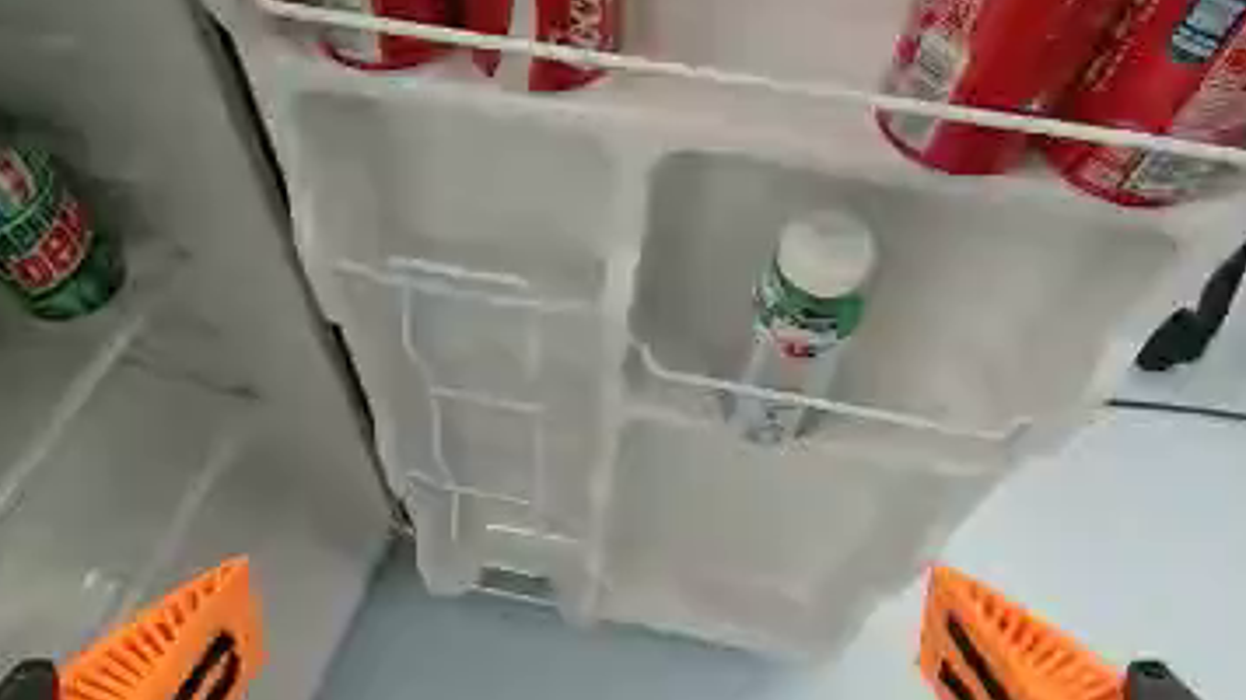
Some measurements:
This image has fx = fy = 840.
1. If this camera image were flipped horizontally twice, which side of the white cap at (824, 250) would the green-and-red can at (1, 194) be on: left or right?
Left
2. Suppose a hand passes sideways just in front of the lens, blocking the white cap at (824, 250) earlier than the green-and-red can at (1, 194). From which side, left or right, did it enter?
Right
